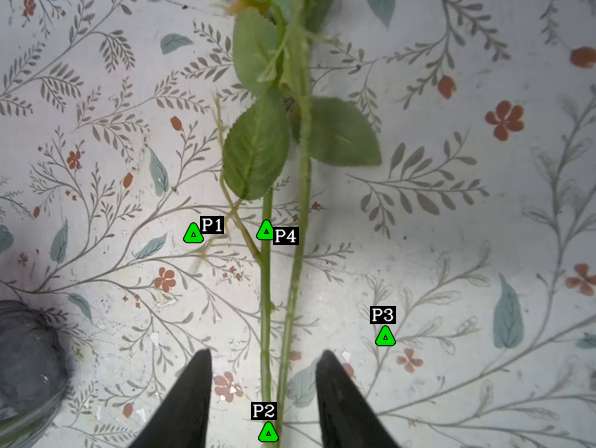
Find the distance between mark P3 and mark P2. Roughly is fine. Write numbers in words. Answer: four inches
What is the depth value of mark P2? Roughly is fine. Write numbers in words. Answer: six inches
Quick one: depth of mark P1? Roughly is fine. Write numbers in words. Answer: six inches
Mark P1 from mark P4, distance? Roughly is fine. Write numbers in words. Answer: two inches
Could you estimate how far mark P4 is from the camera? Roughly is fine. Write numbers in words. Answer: six inches
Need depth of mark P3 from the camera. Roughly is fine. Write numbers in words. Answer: six inches
